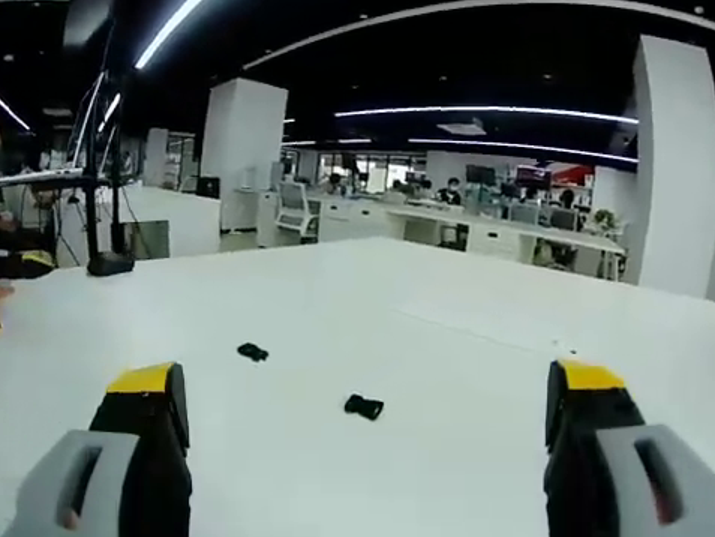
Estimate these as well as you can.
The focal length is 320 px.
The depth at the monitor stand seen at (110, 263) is 0.443 meters.
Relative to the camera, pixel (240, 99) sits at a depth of 4.143 meters.
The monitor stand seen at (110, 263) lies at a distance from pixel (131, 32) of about 4.181 meters.
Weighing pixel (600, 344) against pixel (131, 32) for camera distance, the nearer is pixel (600, 344).
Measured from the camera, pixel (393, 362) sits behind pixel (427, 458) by 0.134 meters.
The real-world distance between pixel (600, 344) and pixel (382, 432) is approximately 0.357 meters.
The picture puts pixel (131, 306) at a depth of 0.356 meters.
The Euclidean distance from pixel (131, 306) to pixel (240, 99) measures 4.844 meters.
